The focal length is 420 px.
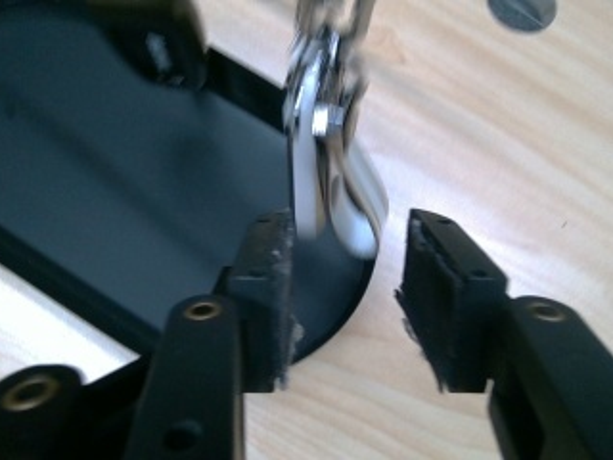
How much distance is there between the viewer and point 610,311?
241 millimetres

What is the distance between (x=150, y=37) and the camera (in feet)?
0.49

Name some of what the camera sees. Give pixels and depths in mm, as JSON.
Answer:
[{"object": "black oval tray", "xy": [54, 144], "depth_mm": 244}]

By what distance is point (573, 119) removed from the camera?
0.876 feet

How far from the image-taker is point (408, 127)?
260mm

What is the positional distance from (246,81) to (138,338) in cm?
15.7

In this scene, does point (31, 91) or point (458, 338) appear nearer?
point (458, 338)

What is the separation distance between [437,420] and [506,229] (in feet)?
0.39

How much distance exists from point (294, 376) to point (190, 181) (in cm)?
12.5

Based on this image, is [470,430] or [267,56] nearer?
[470,430]

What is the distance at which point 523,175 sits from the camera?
0.26m

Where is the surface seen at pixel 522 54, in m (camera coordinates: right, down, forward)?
(0.145, -0.118, 0.275)

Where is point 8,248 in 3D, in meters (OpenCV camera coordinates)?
(-0.165, 0.010, 0.232)

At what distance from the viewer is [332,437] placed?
22.0cm

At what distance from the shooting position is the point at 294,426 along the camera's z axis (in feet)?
0.72

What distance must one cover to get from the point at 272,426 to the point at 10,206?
19.1cm

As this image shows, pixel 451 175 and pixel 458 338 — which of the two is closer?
pixel 458 338

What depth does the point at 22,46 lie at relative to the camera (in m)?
0.25
